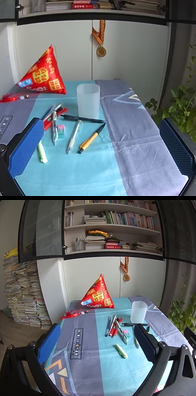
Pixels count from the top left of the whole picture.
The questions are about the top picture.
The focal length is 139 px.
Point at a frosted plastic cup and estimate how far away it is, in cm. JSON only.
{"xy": [88, 103], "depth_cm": 39.1}
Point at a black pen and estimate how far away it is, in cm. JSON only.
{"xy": [83, 119], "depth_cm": 40.1}
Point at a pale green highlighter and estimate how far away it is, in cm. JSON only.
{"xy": [41, 151], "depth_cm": 26.8}
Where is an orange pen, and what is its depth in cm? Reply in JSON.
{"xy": [92, 138], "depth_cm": 33.2}
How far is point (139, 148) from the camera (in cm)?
30.6
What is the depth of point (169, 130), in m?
0.087
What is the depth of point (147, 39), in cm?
85.1
